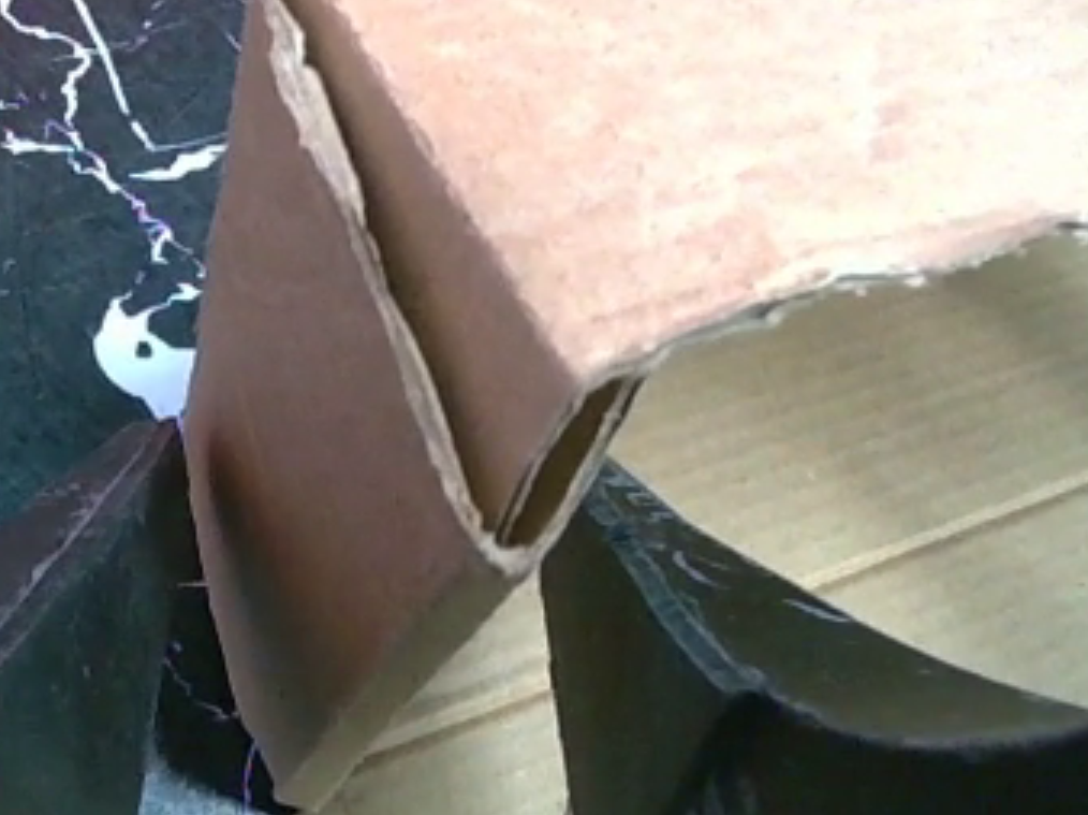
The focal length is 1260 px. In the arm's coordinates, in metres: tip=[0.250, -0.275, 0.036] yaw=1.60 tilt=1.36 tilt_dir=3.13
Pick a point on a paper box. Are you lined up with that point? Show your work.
Paper box: pixel (552, 149)
Going straight down, the gripper lands at: (352, 461)
Error right in the image ≈ -0.002 m
Error up in the image ≈ -0.006 m, ignoring height (the point only appears above the landing spot because of the viewpoint)
Image right, in the arm's axes = (cos(yaw), sin(yaw)) = (cos(1.60), sin(1.60)) = (-0.029, 1.000)
Image up, in the arm's axes = (-sin(yaw), cos(yaw)) = (-1.000, -0.029)
Move = error right × image right + error up × image up = -0.002 × (-0.029, 1.000) + (-0.006) × (-1.000, -0.029) = (0.006, -0.002) m
Goal = tip + move = (0.250, -0.275) + (0.006, -0.002) = (0.256, -0.277) m
Length of the move = √(0.006² + (-0.002)²) = 0.006 m
Lined up (within 0.02 m)? 0.006 < 0.02, so yes
